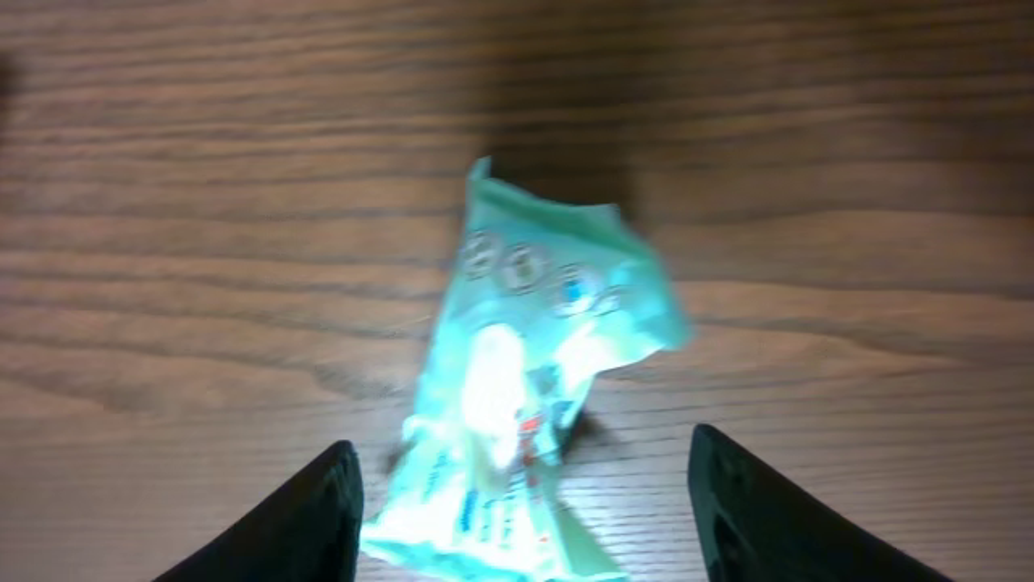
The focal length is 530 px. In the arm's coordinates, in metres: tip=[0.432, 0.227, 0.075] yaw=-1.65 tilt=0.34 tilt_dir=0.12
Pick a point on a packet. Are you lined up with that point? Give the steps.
Packet: at (561, 309)
Going straight down, the gripper lands at: (523, 409)
Offset right in the picture ≈ 0.010 m
Offset up in the picture ≈ 0.027 m
Picture right, in the arm's axes = (cos(yaw), sin(yaw)) = (cos(-1.65), sin(-1.65)) = (-0.079, -0.997)
Picture up, in the arm's axes = (-sin(yaw), cos(yaw)) = (0.997, -0.079)
Move = offset right · picture right + offset up · picture up = 0.010 · (-0.079, -0.997) + 0.027 · (0.997, -0.079) = (0.026, -0.012) m
Goal = tip + move = (0.432, 0.227) + (0.026, -0.012) = (0.458, 0.215) m
Distance to move = √(0.026² + (-0.012)²) = 0.029 m
Lined up (within 0.02 m)? 0.029 ≥ 0.02, so no
